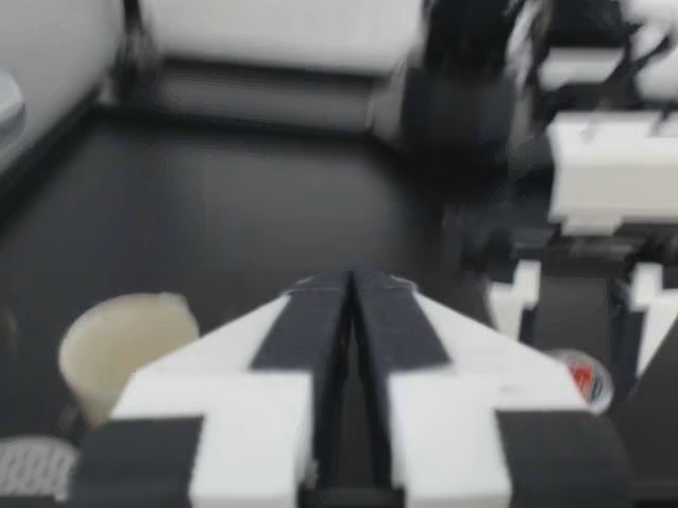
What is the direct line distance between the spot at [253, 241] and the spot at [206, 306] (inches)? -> 3.2
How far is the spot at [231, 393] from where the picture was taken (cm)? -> 6.4
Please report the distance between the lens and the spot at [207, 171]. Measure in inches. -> 25.7
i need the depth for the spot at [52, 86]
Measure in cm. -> 66.4
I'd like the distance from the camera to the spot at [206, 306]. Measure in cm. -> 51.5
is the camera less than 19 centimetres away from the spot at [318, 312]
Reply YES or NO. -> YES
